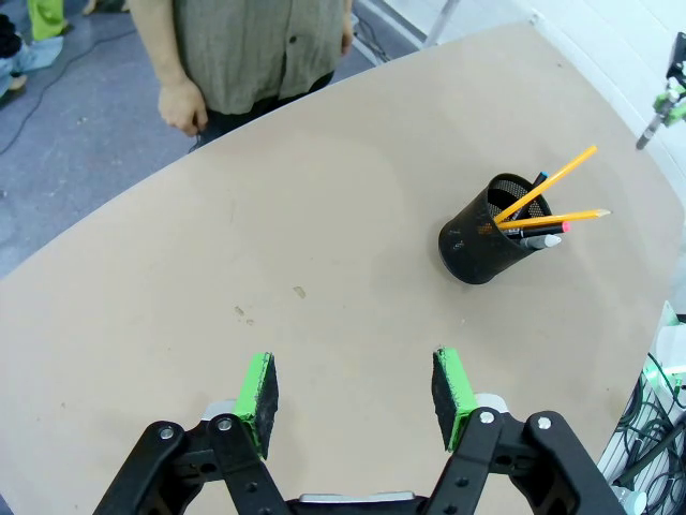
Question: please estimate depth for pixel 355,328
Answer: About 36.0 centimeters.

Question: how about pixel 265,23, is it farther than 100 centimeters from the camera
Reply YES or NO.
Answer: NO.

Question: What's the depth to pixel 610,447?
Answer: About 53.5 centimeters.

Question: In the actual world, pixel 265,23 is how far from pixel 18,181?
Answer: About 140.3 centimeters.

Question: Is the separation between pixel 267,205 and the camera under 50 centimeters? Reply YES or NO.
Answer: YES.

